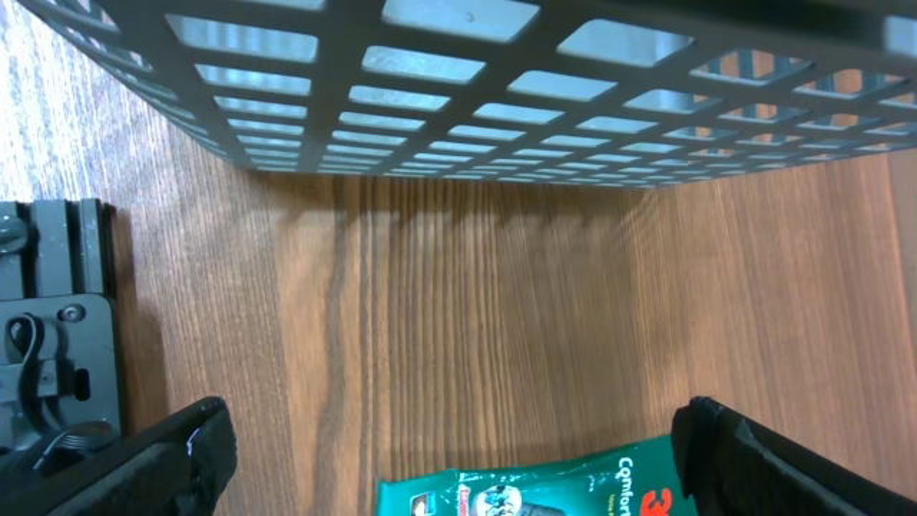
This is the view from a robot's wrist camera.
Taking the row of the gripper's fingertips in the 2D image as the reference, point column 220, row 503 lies below it.
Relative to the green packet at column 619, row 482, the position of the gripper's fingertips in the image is higher.
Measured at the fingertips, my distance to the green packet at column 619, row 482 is 30.7 centimeters.
